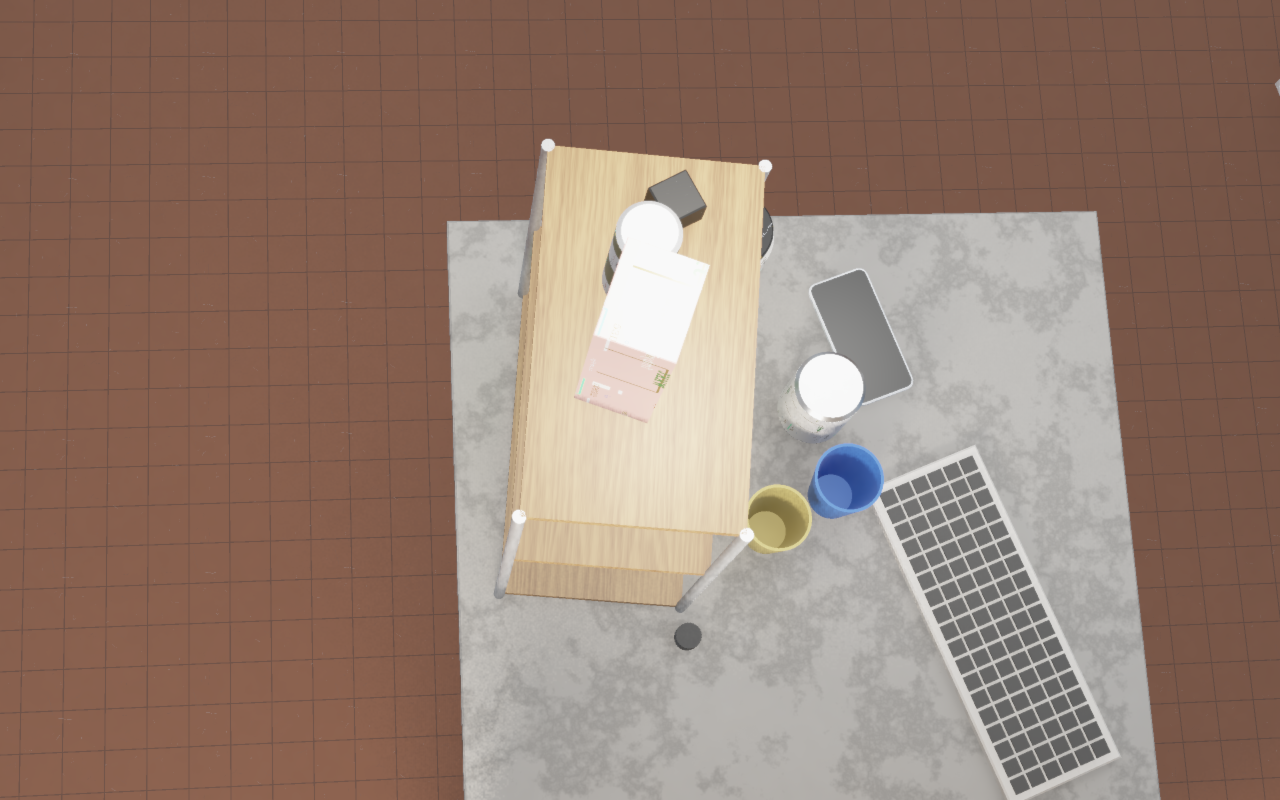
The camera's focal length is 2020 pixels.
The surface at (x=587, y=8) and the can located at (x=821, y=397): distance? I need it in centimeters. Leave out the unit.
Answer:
134
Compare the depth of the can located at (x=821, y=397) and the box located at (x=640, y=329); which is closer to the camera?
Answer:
box
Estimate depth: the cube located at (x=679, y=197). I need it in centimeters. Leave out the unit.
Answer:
169
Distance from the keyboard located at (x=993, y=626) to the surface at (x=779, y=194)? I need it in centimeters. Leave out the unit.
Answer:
120
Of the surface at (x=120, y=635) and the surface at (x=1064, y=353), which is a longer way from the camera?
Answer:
surface at (x=120, y=635)
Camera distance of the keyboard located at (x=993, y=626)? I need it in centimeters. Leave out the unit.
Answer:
211
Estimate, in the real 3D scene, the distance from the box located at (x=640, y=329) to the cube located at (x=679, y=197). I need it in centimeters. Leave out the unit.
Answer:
23
